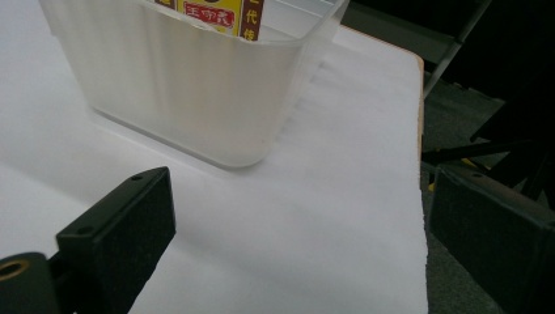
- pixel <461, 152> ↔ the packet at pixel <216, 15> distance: 133.5 cm.
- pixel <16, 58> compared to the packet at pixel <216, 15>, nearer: The packet at pixel <216, 15>.
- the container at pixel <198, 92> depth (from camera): 13.9 cm.
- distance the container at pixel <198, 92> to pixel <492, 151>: 137.2 cm.
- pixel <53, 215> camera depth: 14.0 cm.
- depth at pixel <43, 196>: 14.5 cm.
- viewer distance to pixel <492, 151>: 115.6 cm.
